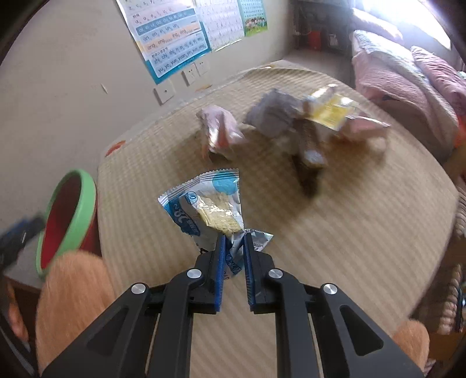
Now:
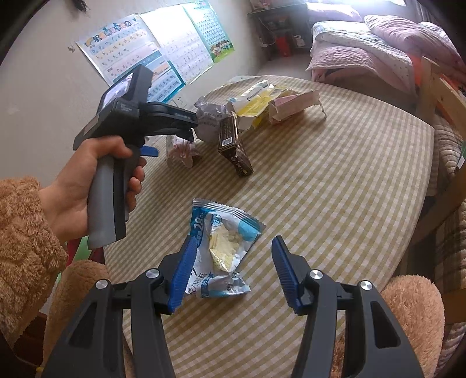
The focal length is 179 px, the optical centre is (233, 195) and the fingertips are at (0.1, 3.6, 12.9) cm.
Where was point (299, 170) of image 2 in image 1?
[365, 208]
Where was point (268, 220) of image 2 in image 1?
[335, 260]
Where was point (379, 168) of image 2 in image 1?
[422, 226]
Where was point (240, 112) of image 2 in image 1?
[315, 116]
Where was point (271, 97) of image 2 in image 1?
[345, 111]
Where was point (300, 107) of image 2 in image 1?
[374, 134]
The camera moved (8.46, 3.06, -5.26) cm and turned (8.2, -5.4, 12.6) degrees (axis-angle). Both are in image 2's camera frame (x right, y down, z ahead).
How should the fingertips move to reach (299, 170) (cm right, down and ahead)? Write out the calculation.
In image 1: (365, 208)
Lens distortion: too large to triangulate
Depth by eye ≈ 19.2 cm
Right of the camera ≈ 7.5 cm
Down from the camera ≈ -2.9 cm
From the fingertips = (right, down, depth) − fingertips = (7.5, -2.9, 19.2) − (0.1, 3.6, 12.9) = (7.4, -6.5, 6.3) cm
Between the fingers? no
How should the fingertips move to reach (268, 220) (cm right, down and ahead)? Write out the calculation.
In image 1: (335, 260)
Lens distortion: too large to triangulate
Depth by eye ≈ 17.5 cm
Right of the camera = (x − centre x) × depth / focal length = (268 − 233) × 17.5 / 179 = 3.4 cm
Down from the camera = (y − centre y) × depth / focal length = (220 − 195) × 17.5 / 179 = 2.4 cm
From the fingertips = (right, down, depth) − fingertips = (3.4, 2.4, 17.5) − (0.1, 3.6, 12.9) = (3.3, -1.2, 4.6) cm
Between the fingers? no
